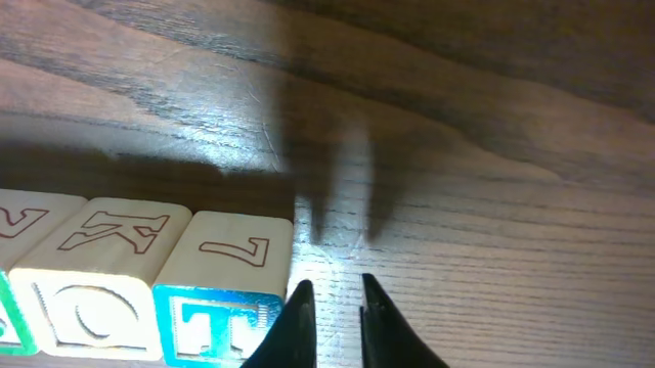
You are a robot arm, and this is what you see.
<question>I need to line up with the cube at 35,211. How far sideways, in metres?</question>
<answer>Maybe 0.080 metres to the left.</answer>
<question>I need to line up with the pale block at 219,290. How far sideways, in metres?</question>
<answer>Maybe 0.024 metres to the left.</answer>
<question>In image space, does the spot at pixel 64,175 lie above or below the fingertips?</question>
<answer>The spot at pixel 64,175 appears above the fingertips in the image.</answer>
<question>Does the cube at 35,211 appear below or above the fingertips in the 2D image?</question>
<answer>In the 2D image, the cube at 35,211 is above the fingertips.</answer>
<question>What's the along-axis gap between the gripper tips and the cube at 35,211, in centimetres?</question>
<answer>About 0.7 centimetres.</answer>
